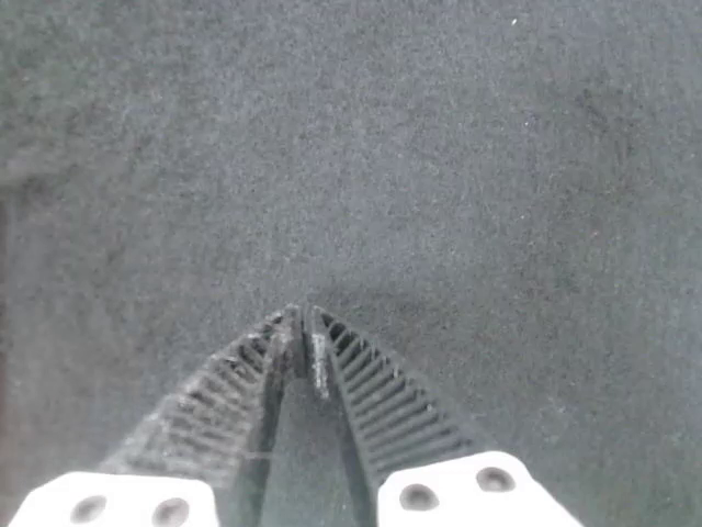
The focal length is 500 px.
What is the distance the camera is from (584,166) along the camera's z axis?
0.148m

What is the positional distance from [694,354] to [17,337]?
0.189m

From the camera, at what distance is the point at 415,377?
100 millimetres

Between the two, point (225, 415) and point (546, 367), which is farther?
point (546, 367)

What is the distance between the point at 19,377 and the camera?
124 millimetres

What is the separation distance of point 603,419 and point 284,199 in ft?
0.366

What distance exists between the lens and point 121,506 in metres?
0.070

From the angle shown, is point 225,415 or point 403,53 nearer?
point 225,415

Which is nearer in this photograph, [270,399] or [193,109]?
[270,399]

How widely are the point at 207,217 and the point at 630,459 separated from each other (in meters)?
0.139

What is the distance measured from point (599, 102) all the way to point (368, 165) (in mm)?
74

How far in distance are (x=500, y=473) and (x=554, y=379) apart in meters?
0.075

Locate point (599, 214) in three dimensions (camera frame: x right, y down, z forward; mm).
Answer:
(76, -12, 148)

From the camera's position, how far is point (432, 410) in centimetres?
9.1

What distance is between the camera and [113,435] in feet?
0.415

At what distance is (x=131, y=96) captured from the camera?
5.18 inches

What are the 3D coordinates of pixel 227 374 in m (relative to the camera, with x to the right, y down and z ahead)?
(-0.023, 0.024, 0.100)

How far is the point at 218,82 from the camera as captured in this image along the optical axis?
135 mm

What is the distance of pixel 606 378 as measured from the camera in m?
0.146

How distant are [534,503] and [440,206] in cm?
8.5

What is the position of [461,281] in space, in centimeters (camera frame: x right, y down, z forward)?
(3.3, 0.7, 14.1)
